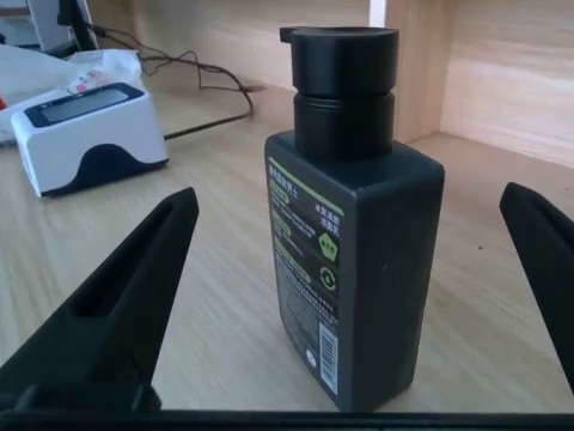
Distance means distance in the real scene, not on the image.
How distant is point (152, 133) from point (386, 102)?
304 millimetres

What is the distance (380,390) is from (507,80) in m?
0.354

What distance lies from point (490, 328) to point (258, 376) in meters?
0.114

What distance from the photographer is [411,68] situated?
380 mm

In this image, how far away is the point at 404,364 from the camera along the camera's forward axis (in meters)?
0.145

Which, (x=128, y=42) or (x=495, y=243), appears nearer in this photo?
(x=495, y=243)

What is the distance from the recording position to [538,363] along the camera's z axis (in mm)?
163

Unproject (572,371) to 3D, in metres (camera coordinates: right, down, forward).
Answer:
(0.064, 0.035, 0.081)

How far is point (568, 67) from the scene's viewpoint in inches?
12.66

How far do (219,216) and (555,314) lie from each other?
24.5 cm

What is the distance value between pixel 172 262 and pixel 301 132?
2.13 inches

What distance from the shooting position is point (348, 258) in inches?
4.33

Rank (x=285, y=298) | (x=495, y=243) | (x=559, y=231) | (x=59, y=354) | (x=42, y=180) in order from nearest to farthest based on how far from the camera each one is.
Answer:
(x=59, y=354) → (x=559, y=231) → (x=285, y=298) → (x=495, y=243) → (x=42, y=180)

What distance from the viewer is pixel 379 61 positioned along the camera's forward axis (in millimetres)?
104

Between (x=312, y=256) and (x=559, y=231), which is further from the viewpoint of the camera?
(x=312, y=256)

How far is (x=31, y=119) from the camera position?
0.355 metres

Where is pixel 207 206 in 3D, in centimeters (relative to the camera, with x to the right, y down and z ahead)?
(-6.3, -0.7, 31.7)

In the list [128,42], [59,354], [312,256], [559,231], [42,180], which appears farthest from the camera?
[128,42]

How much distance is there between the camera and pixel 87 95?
0.406 metres

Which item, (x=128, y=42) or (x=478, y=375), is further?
(x=128, y=42)

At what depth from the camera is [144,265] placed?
9.1 cm

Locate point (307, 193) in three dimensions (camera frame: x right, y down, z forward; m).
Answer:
(0.007, -0.007, 0.120)
